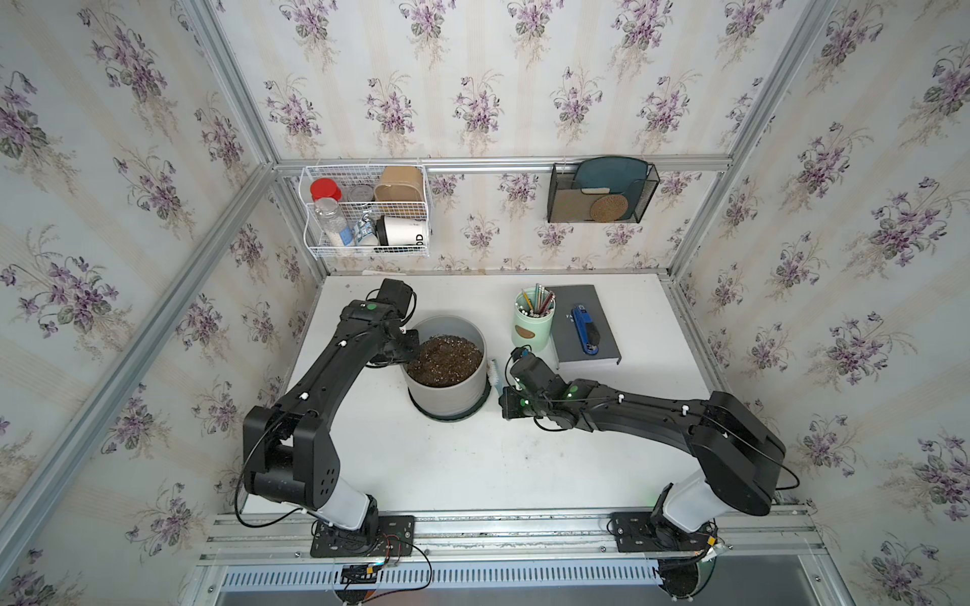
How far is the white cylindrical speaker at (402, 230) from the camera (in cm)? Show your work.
Opposite edges: (375, 230), (428, 230)
Actual size ≈ 13.1 cm
Size in the image = 428 - 375 = 53 px
Focal length ≈ 370 px
Distance = focal length × actual size / size in the image = 370 × 13.1 / 53 = 91.5 cm
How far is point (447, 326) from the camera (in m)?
0.881
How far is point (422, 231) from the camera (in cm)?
94.7
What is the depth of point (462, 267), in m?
1.260
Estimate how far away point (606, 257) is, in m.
1.243
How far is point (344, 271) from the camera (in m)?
1.256
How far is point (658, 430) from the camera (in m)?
0.505
